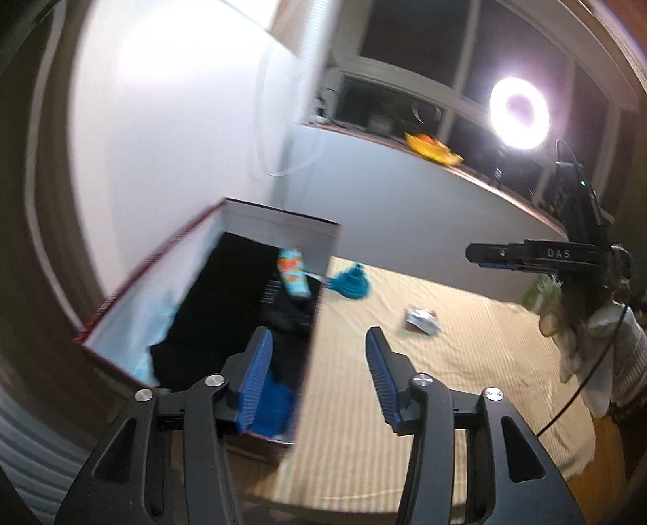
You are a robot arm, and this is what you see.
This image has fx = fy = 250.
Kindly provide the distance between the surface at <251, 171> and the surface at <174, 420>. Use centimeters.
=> About 49.7 cm apart.
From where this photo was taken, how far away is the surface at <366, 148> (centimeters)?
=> Looks like 64.7 cm.
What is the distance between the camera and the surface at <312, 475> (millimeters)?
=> 166 mm or so.
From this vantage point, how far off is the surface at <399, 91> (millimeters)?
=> I'd estimate 1055 mm.
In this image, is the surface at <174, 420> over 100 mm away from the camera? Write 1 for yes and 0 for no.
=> 0
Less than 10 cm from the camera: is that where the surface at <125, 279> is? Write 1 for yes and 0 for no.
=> 0
